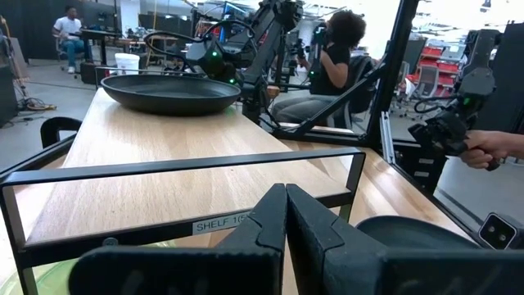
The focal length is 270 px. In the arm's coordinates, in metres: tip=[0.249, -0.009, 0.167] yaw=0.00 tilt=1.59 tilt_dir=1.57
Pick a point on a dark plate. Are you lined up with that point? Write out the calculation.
Dark plate: at (399, 232)
Going straight down, the gripper lands: below the picture
Offset right in the picture: about 0.208 m
Offset up in the picture: about 0.234 m
Picture right, in the arm's axes = (cos(yaw), sin(yaw)) = (cos(0.00), sin(0.00)) = (1.000, 0.000)
Picture up, in the arm's axes = (-sin(yaw), cos(yaw)) = (0.000, 1.000)
Move = offset right * picture right + offset up * picture up = 0.208 * (1.000, 0.000) + 0.234 * (0.000, 1.000) = (0.208, 0.234) m
Goal = tip + move = (0.249, -0.009) + (0.208, 0.234) = (0.457, 0.225) m
Distance to move = sqrt(0.208^2 + 0.234^2) = 0.313 m
Lined up (within 0.02 m)? 0.313 >= 0.02, so no
